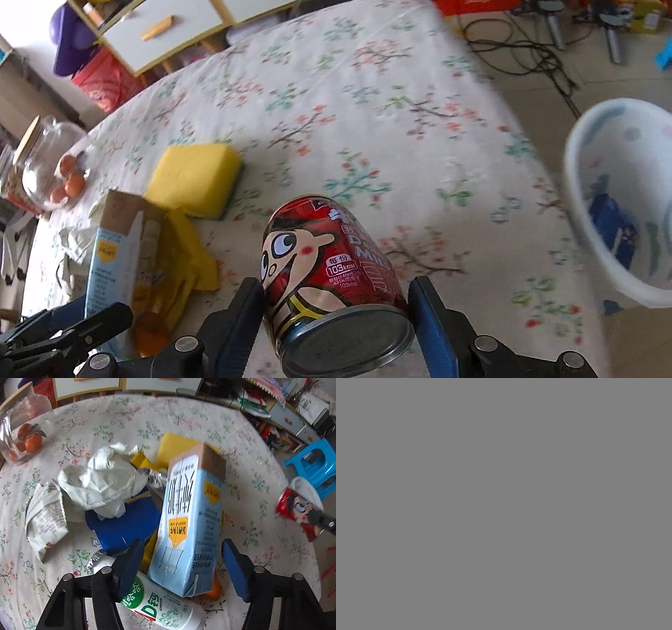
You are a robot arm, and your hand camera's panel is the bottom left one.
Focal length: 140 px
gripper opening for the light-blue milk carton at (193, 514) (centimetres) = 5.0
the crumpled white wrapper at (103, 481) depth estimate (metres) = 0.093
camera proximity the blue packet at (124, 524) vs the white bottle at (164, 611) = white bottle
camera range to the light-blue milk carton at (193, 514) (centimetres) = 9.7
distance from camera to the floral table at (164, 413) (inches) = 9.8
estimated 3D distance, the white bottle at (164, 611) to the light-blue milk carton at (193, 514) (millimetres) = 79
